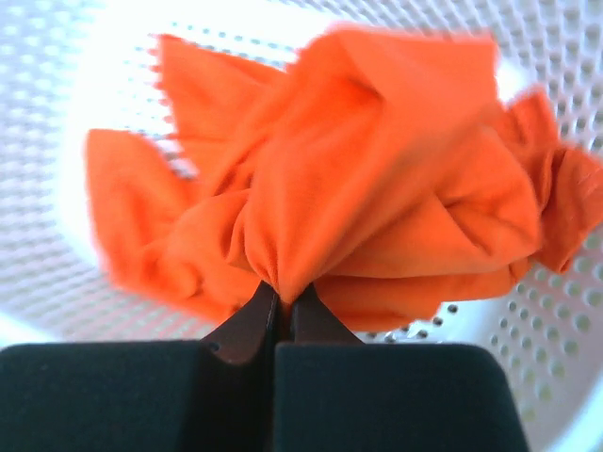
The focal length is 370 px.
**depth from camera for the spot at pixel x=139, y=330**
~8.5 in

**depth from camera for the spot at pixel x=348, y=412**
~1.2 in

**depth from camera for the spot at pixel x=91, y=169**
~10.0 in

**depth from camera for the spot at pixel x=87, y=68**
~10.8 in

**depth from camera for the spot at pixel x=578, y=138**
~7.2 in

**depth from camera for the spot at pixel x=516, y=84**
~8.4 in

